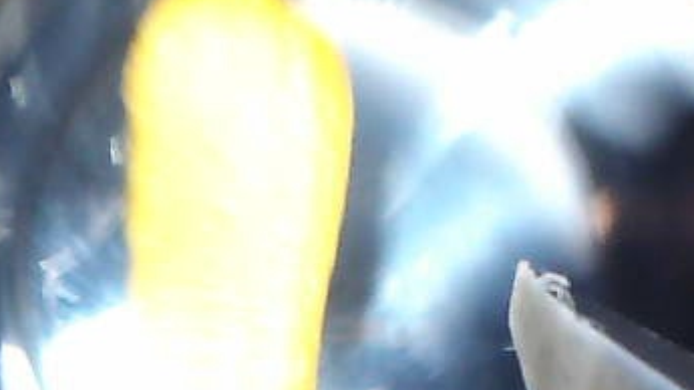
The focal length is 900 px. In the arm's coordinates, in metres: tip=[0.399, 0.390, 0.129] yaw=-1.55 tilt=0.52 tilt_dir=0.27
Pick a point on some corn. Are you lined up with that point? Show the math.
Corn: pixel (234, 262)
Spot straight below the gripper: (243, 279)
Error right in the picture ≈ -0.002 m
Error up in the picture ≈ 0.003 m
Picture right, in the arm's axes = (cos(yaw), sin(yaw)) = (cos(-1.55), sin(-1.55)) = (0.021, -1.000)
Picture up, in the arm's axes = (-sin(yaw), cos(yaw)) = (1.000, 0.021)
Move = error right × picture right + error up × picture up = -0.002 × (0.021, -1.000) + 0.003 × (1.000, 0.021) = (0.003, 0.002) m
Goal = tip + move = (0.399, 0.390) + (0.003, 0.002) = (0.402, 0.392) m
Length of the move = √(0.003² + 0.002²) = 0.004 m
Lined up (within 0.02 m)? 0.004 < 0.02, so yes
